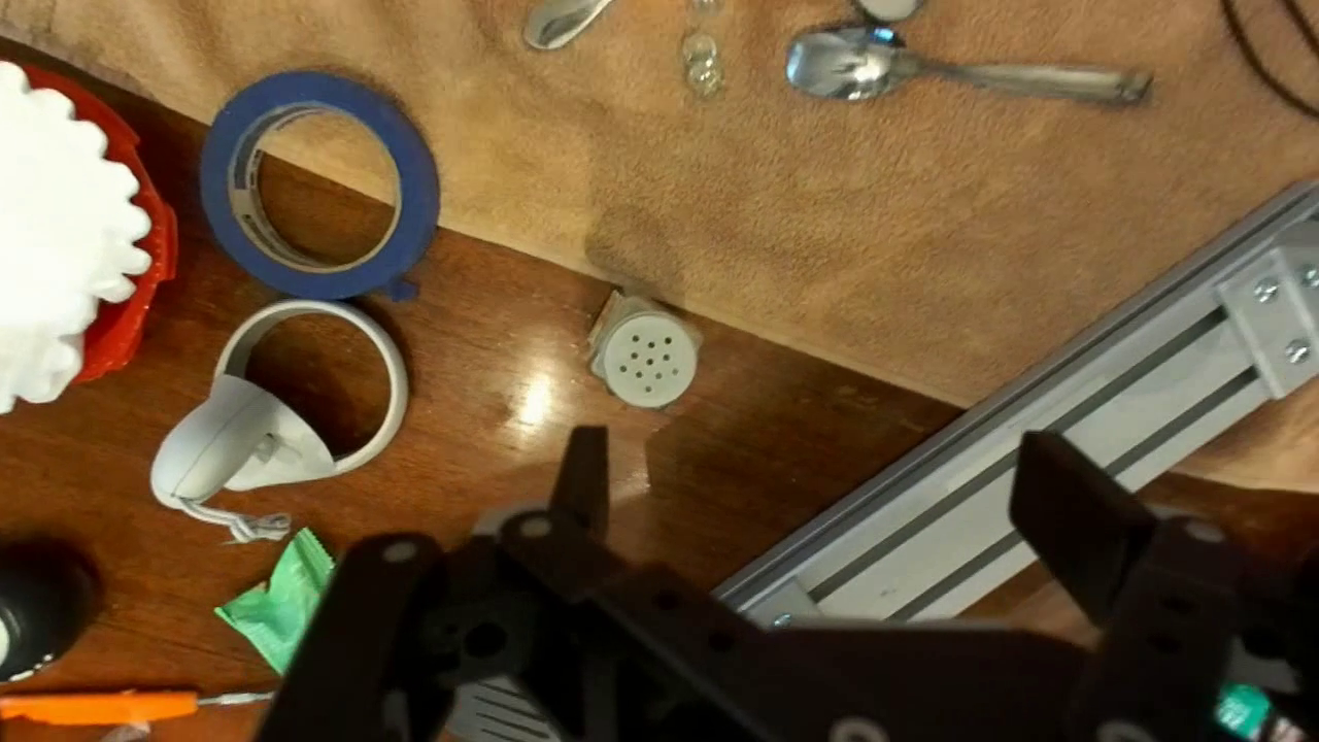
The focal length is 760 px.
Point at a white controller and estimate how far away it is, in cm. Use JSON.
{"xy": [242, 444], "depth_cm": 31.9}
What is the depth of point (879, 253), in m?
0.422
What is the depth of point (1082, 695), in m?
0.074
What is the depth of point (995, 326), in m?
0.436
